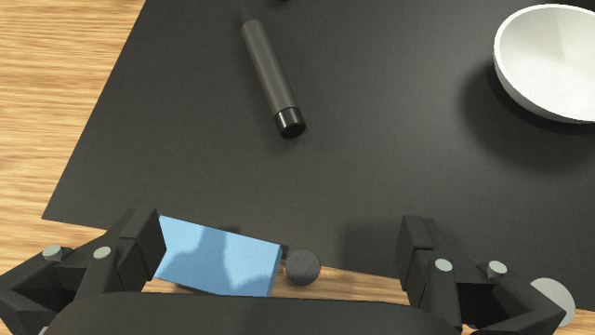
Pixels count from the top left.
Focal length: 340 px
left/right + up/down from the tool axis to the coin at <302, 267>
Tell me briefly.
=> Slide 0.8cm to the right and 6.1cm down.
Gripper needs to face the block. What's the shift across and up/down? Tell me briefly.
=> Translate 3.5cm to the left and 4.6cm down.
Estimate the distance from the fingertips to the marker. Tell me briefly.
=> About 13.1cm from the marker.
Distance of the block from the lens? Tell me briefly.
=> It's about 17.4cm away.
What is the separation between the fingertips and the coin at <557, 296>? Tell me briefly.
=> Looks like 16.0cm.
Move the end effector until it points at the bowl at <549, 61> — how far in each direction, sideways and vertical? Tell me briefly.
=> It needs 17.7cm to the right and 2.4cm up.
